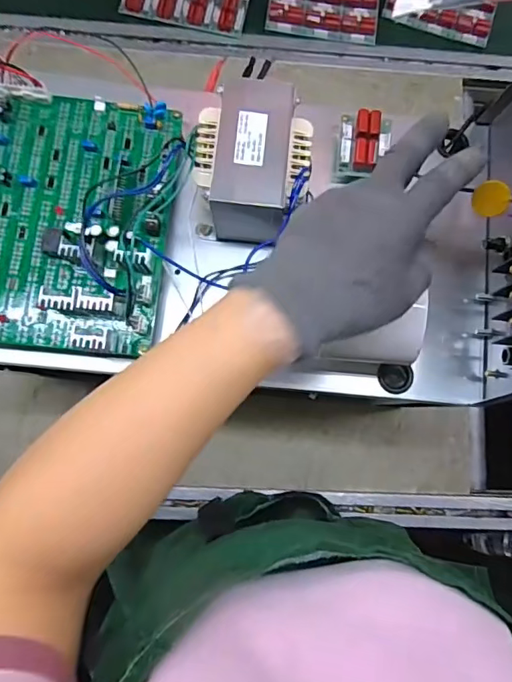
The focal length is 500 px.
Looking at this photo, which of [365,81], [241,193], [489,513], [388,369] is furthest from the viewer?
[365,81]

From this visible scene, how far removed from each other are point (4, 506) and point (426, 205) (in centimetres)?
27.0

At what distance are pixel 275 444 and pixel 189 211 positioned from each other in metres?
0.341

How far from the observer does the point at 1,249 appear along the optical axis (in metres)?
0.415

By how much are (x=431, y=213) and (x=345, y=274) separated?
72 millimetres

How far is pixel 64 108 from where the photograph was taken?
43.2 centimetres

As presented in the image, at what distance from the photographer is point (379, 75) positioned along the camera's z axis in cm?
73.0

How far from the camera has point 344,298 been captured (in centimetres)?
25.7

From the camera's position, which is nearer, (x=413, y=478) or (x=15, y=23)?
(x=413, y=478)

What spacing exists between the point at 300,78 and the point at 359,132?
0.378 metres

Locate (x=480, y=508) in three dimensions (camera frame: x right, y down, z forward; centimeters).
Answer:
(29.4, 21.9, 64.1)

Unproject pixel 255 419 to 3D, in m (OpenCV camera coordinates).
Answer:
(0.001, 0.103, 0.662)

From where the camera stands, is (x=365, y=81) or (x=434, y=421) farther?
(x=365, y=81)

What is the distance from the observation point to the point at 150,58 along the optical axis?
0.739m

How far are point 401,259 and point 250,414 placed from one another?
425 millimetres

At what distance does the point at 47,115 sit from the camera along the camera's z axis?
43.1 cm

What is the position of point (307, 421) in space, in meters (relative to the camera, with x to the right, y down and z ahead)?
(0.069, 0.105, 0.657)

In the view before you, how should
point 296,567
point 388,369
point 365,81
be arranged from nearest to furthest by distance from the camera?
point 296,567 → point 388,369 → point 365,81

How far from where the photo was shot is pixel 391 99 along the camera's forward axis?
2.326ft

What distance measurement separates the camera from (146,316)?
40.5 cm

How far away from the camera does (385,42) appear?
2.389 ft

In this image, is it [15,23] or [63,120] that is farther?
[15,23]

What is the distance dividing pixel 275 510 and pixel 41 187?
13.86 inches
